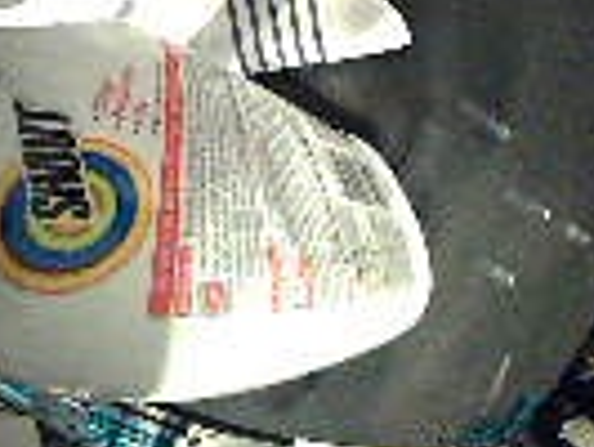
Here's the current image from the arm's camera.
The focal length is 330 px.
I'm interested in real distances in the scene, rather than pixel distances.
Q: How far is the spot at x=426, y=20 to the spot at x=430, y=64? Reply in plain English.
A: Close to 3.2 cm.
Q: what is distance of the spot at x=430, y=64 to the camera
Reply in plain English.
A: It's about 19.7 cm away.
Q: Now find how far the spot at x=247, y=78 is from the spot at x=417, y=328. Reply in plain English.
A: It's about 22.7 cm.
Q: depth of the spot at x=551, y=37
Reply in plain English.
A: The depth is 18.7 cm.
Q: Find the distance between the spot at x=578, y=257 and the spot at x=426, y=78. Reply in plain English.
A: Just about 23.3 cm.
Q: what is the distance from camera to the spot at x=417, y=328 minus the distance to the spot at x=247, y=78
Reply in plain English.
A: By about 6.2 cm.
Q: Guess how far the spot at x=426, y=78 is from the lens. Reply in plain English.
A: Close to 20.0 cm.
